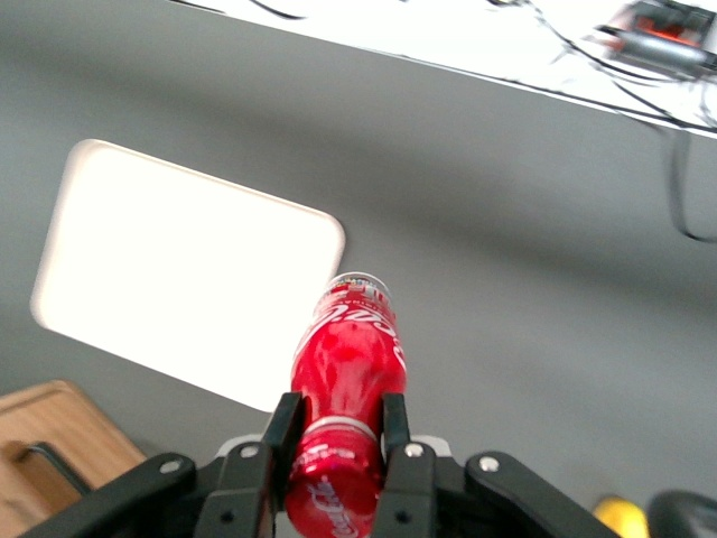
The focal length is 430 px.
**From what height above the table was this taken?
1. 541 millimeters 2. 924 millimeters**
1

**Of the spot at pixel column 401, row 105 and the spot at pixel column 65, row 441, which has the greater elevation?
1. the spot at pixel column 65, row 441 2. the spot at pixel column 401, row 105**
1

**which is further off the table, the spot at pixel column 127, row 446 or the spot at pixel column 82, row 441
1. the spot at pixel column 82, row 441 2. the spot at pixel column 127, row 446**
1

